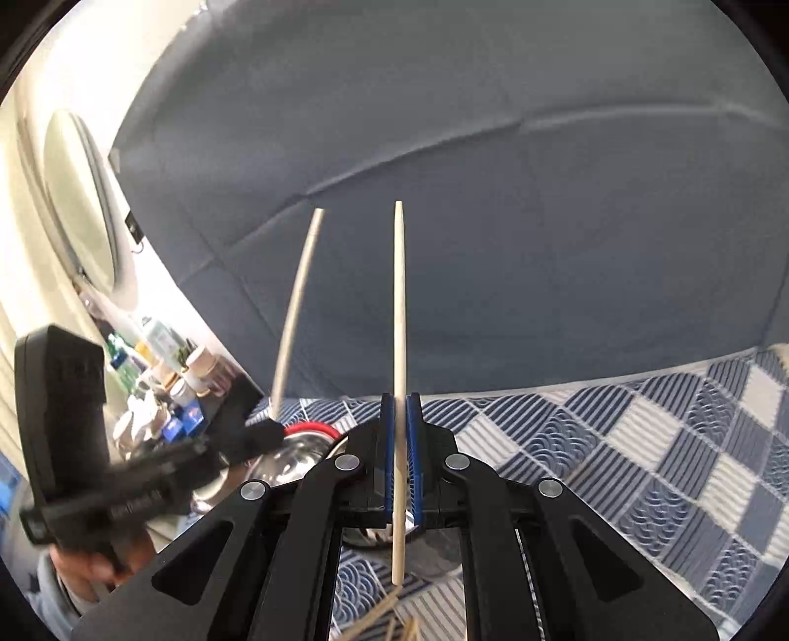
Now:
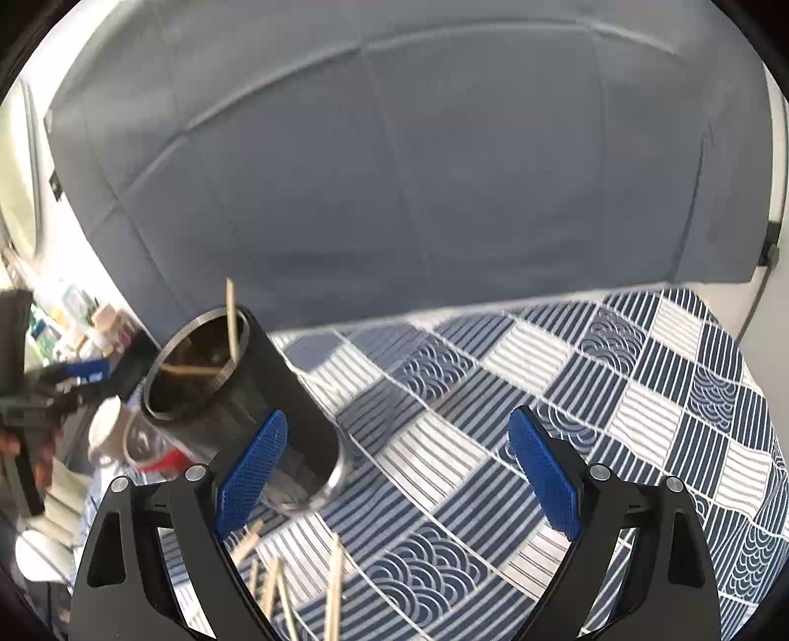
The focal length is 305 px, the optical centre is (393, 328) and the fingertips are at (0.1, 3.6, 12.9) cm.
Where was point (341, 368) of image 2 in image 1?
[477, 439]
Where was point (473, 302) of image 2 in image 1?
[598, 377]
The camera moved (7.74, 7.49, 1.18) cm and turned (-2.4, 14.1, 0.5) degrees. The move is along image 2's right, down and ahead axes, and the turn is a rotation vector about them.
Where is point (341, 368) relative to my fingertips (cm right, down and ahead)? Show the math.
In image 1: (477, 439)
Lens distortion: too large to triangulate
Estimated depth ≈ 35.5 cm
Right of the camera = (x - centre x) * depth / focal length = (341 - 393) * 35.5 / 305 = -6.1 cm
Down from the camera = (y - centre y) * depth / focal length = (368 - 328) * 35.5 / 305 = 4.7 cm
From the fingertips = (right, down, depth) - fingertips = (-6.1, 4.7, 35.5) - (0.1, 3.6, 12.9) = (-6.2, 1.1, 22.6) cm
Between the fingers? no
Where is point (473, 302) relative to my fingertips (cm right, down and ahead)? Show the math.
In image 1: (598, 377)
Lens distortion: too large to triangulate
Estimated depth ≈ 36.0 cm
Right of the camera ≈ 9.7 cm
Down from the camera ≈ -3.1 cm
From the fingertips = (right, down, depth) - fingertips = (9.7, -3.1, 36.0) - (0.1, 3.6, 12.9) = (9.6, -6.7, 23.1) cm
Between the fingers? no
